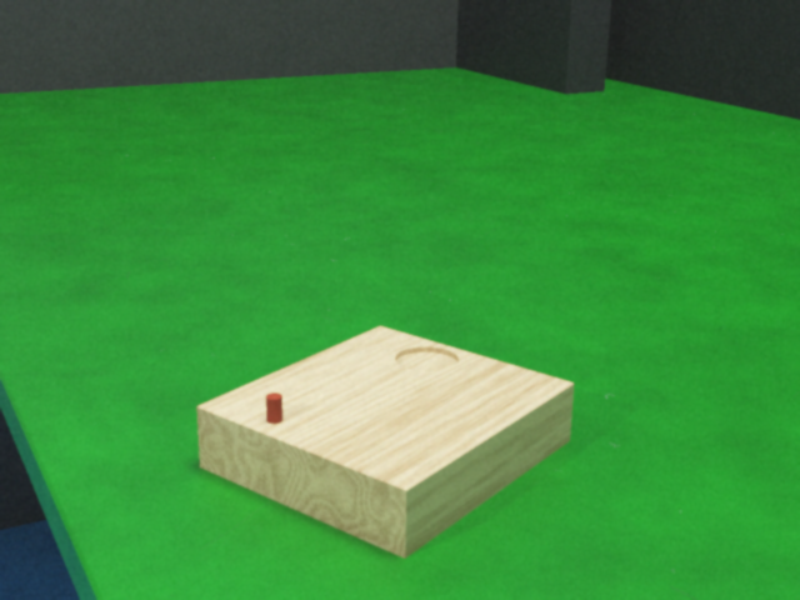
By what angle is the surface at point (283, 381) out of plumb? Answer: 90 deg
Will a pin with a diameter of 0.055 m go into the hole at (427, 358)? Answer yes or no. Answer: No
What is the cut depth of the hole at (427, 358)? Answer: 0.003 m
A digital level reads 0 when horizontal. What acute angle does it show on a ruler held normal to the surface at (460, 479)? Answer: 0 deg
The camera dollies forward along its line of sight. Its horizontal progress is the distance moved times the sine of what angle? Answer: 70 deg
